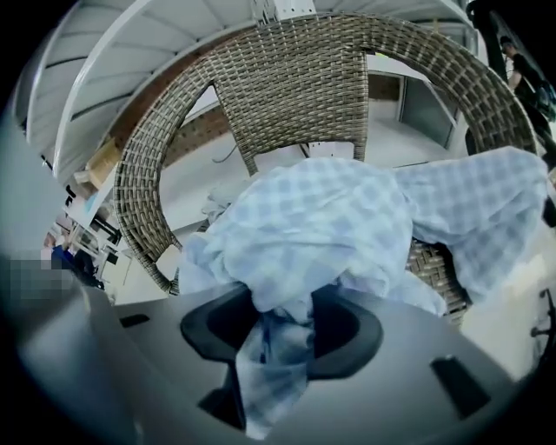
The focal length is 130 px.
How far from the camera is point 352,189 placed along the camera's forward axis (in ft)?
0.369

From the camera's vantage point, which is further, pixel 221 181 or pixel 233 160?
pixel 233 160

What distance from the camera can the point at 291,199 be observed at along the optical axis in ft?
0.391

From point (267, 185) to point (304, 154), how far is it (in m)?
0.680

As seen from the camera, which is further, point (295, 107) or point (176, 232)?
point (176, 232)

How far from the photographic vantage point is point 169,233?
18.9cm

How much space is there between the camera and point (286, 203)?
118 mm

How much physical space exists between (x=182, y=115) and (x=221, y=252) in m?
0.270

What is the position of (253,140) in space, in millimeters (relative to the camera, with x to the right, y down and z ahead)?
(-60, -161, 237)

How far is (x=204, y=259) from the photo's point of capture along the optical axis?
3.90 inches

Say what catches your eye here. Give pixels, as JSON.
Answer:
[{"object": "checked shirt", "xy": [321, 227]}]

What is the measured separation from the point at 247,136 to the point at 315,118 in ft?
0.447

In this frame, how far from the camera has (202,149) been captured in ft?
2.938

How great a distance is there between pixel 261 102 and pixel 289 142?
0.314 ft

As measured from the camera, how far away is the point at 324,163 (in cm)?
12.9

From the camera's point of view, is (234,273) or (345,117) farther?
(345,117)

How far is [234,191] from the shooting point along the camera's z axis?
0.196 m

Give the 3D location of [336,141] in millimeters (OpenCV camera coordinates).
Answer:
(103, -152, 220)
